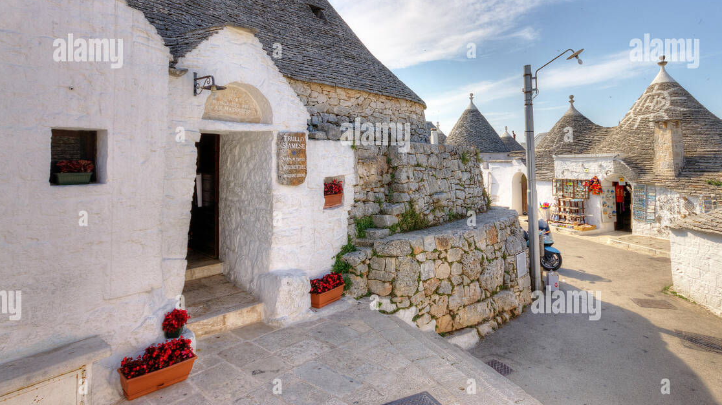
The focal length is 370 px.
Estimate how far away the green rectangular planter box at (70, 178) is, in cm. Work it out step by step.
Edge pixels: (53, 178), (91, 178)
Real size ≈ 33.9 cm
Apparent size = 91 - 53 = 38 px
Depth = focal length · real size / apparent size = 370 · 33.9 / 38 = 330.1 cm
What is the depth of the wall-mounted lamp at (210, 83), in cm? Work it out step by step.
Edge pixels: (193, 87), (226, 87)
Real size ≈ 39.3 cm
Apparent size = 226 - 193 = 33 px
Depth = focal length · real size / apparent size = 370 · 39.3 / 33 = 440.6 cm
